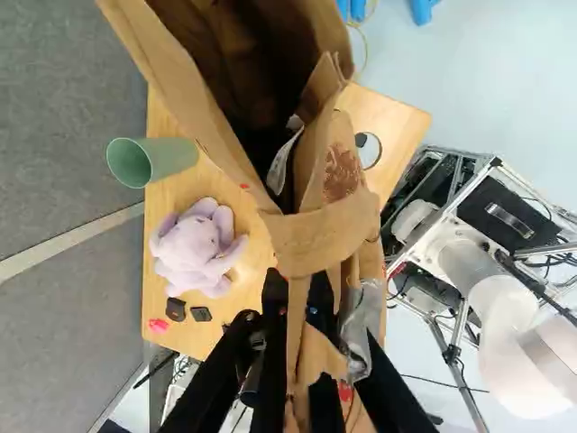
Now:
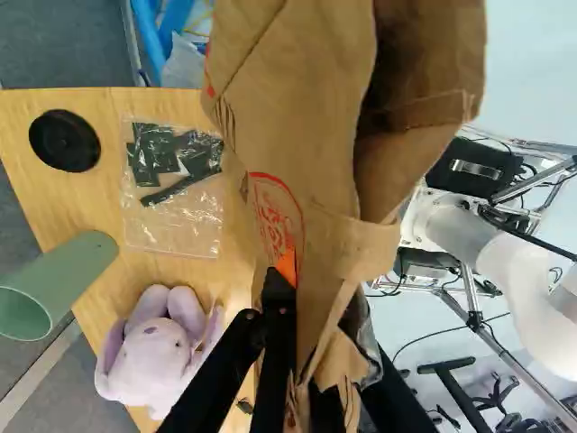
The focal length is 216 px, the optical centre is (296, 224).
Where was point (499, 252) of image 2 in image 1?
[494, 287]
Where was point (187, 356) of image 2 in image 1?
[214, 252]
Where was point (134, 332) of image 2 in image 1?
[189, 218]
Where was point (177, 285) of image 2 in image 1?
[224, 204]
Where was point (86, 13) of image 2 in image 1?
out of view
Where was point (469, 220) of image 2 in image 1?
[481, 258]
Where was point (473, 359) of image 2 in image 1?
[441, 420]
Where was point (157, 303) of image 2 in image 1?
[206, 211]
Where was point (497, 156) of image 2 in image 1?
[536, 218]
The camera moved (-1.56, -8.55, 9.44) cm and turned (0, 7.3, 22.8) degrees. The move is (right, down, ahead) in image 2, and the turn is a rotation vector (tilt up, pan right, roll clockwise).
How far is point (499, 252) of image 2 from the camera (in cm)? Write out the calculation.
Match in image 1: (494, 287)
Lens distortion: small
Corrected for the turn = (494, 287) rotated by (0, -7.3, -22.8) degrees = (456, 212)
Disparity in x = 456 - 499 = -43 px
Pixels from centre = 456 - 296 = 160 px
Depth = (focal length * move right - pixels from centre * move ahead) / disparity = (216 * (-1.56) - 160 * 9.44) / (-43) = (-336.96 - 1510.4) / (-43) = -1847.36 / (-43) = 43.0 cm
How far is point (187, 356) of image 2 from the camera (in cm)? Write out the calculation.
Match in image 1: (214, 252)
Lens distortion: small
Corrected for the turn = (214, 252) rotated by (0, -7.3, -22.8) degrees = (200, 290)
Disparity in y = 290 - 356 = -66 px
Pixels from centre = 290 - 224 = 66 px
Depth = (focal length * move down - pixels from centre * move ahead) / disparity = (216 * (-8.55) - 66 * 9.44) / (-66) = (-1846.8 - 623.04) / (-66) = -2469.84 / (-66) = 37.4 cm
